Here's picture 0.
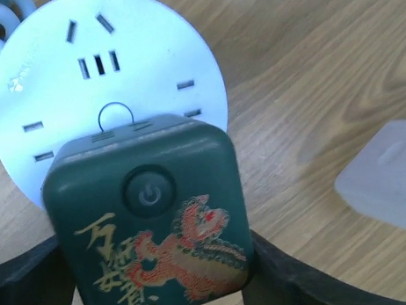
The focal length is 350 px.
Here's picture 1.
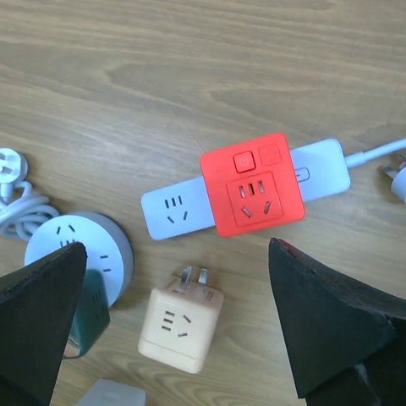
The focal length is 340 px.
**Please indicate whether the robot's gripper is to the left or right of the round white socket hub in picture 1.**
right

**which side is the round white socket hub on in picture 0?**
left

